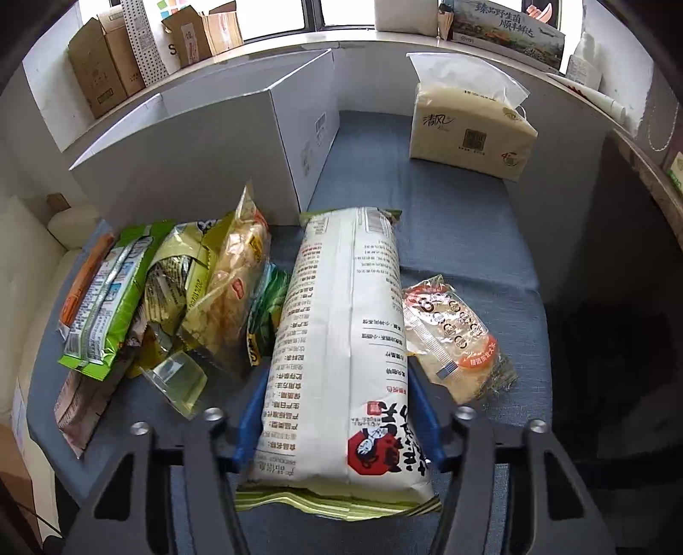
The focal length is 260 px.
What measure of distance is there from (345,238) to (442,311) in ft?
0.235

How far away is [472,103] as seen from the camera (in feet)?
0.609

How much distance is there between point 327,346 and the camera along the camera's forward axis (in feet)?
0.316

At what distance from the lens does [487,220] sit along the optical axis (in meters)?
0.208

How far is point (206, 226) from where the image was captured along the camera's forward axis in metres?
0.152

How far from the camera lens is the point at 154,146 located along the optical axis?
0.475 feet

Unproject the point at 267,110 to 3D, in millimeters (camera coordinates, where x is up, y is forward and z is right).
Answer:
(111, 125, -42)

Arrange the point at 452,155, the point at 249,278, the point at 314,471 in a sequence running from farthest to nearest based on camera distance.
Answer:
the point at 452,155 > the point at 249,278 > the point at 314,471

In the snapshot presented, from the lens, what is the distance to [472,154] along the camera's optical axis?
22.5 cm

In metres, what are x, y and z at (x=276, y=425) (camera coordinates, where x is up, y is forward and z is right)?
(-0.044, 0.080, -0.021)

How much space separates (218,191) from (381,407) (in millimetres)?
198

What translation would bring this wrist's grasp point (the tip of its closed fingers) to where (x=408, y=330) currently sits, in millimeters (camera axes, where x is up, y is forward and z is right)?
(17, 15, 39)

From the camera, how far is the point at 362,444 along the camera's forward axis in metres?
0.073

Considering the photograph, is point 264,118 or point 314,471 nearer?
point 314,471

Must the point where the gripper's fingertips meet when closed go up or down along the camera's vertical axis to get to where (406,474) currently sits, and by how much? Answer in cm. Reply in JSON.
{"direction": "down", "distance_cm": 2.1}

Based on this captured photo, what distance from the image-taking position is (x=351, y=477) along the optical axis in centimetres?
6.7

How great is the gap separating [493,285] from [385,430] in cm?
15.1

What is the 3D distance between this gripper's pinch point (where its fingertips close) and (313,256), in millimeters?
57

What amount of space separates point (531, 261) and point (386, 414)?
20.0cm

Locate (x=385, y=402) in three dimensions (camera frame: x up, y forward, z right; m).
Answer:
(-0.036, 0.082, 0.016)

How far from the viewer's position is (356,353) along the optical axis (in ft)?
0.306

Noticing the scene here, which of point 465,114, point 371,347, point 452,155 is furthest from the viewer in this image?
point 452,155

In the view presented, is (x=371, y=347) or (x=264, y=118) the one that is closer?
(x=371, y=347)

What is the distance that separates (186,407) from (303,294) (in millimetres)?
102

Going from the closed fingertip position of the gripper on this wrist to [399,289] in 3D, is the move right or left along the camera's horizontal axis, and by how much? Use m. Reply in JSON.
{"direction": "right", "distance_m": 0.029}

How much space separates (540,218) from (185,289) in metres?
0.598

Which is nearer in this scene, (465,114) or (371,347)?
(371,347)
